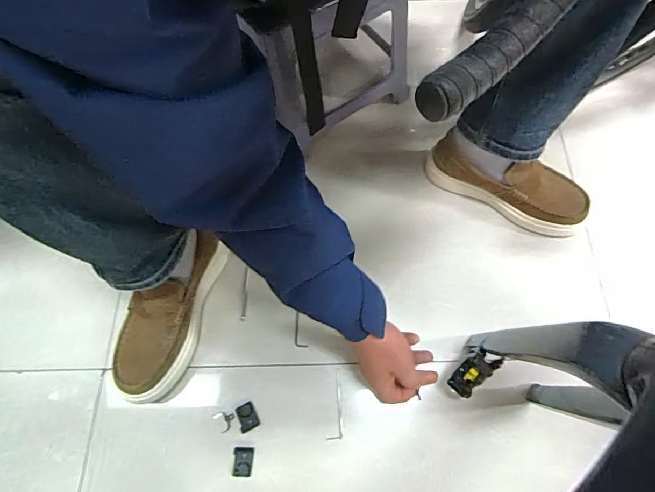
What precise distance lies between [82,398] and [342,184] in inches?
19.87

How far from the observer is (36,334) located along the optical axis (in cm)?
65.0

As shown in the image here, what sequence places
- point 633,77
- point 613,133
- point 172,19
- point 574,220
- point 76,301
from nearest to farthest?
point 172,19
point 574,220
point 76,301
point 633,77
point 613,133

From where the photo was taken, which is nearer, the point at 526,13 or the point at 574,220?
the point at 526,13

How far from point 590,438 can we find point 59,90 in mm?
666

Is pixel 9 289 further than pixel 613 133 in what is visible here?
No

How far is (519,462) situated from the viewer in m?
0.536

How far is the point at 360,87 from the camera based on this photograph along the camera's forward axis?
79.5 centimetres

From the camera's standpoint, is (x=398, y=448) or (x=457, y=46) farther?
(x=457, y=46)

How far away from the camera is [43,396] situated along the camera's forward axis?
0.618m

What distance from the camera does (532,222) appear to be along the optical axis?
623 millimetres

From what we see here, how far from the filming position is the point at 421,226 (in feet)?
2.218

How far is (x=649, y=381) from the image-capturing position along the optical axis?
0.209 metres

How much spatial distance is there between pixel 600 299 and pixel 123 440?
734 millimetres

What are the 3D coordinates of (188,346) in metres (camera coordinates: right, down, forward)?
(-0.203, 0.148, 0.612)

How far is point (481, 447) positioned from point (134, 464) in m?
0.479

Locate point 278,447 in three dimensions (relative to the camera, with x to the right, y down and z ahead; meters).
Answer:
(-0.065, 0.277, 0.571)

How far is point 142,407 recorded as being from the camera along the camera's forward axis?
0.602m

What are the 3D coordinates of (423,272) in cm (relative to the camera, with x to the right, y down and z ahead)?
(16.0, 4.3, 65.4)

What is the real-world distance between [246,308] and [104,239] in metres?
0.278

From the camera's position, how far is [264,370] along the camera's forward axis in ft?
1.982

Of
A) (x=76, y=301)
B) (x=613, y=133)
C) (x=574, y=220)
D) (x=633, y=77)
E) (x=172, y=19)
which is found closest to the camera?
(x=172, y=19)

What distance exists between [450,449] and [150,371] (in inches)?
16.54
